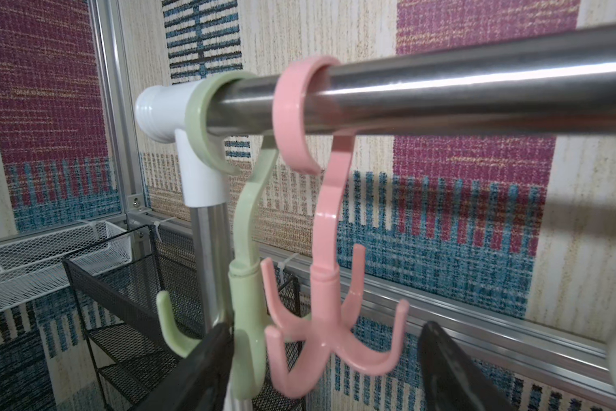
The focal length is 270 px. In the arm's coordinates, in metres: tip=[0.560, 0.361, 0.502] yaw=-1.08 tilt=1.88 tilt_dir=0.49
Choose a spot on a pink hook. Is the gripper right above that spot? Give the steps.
Pink hook: pixel (329, 281)
Where the gripper would land: (328, 340)
Offset right in the picture ≈ 0.000 m
Offset up in the picture ≈ 0.011 m
Picture right, in the arm's axes = (cos(yaw), sin(yaw)) = (cos(-1.08), sin(-1.08)) = (0.471, -0.882)
Picture up, in the arm's axes = (-sin(yaw), cos(yaw)) = (0.882, 0.471)
Move = offset right · picture right + offset up · picture up = 0.000 · (0.471, -0.882) + 0.011 · (0.882, 0.471) = (0.010, 0.005) m
Target = tip + move = (0.560, 0.361) + (0.010, 0.005) = (0.570, 0.366) m
Length of the move = √(0.010² + 0.005²) = 0.011 m
Lined up (within 0.02 m)? 0.011 < 0.02, so yes
